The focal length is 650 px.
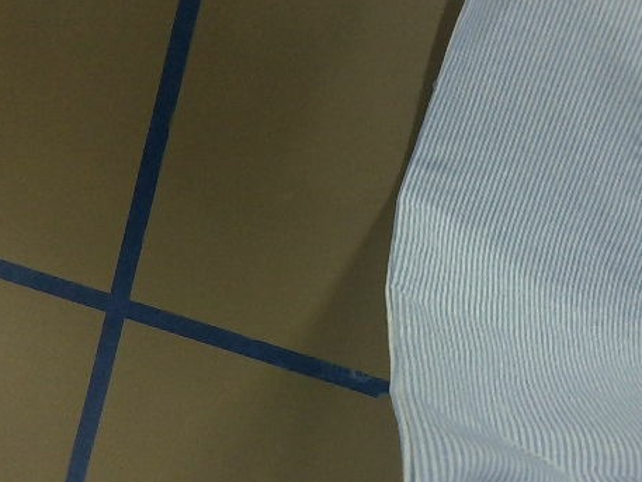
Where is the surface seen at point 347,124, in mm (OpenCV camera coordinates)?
(12, -54, 304)

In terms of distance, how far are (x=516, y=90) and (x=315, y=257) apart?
12.1 cm

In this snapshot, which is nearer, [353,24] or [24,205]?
[353,24]

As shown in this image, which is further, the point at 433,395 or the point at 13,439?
the point at 13,439

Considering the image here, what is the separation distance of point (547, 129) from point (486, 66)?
4.0 cm

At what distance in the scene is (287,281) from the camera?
1.050 feet

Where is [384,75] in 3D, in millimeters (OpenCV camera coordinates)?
(29, -76, 298)

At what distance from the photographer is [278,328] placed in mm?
324

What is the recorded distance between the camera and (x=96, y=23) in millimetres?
310

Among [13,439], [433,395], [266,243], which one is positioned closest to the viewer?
[433,395]

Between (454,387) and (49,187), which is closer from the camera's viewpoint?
(454,387)

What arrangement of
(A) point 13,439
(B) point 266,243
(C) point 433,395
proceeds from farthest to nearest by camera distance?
(A) point 13,439 → (B) point 266,243 → (C) point 433,395

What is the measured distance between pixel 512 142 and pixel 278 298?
0.437 ft

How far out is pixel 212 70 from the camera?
30.7cm

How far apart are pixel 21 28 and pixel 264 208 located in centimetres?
14.1

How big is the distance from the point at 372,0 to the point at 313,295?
5.50 inches

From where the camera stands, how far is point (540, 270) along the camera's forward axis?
0.316 metres

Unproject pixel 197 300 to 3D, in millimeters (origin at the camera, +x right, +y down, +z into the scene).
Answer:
(-61, 29, 326)

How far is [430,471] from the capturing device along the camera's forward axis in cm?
22.5

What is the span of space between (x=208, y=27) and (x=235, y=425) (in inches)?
7.62

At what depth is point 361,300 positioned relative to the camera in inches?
12.47

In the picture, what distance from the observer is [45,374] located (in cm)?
34.0

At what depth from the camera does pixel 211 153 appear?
31.4 cm
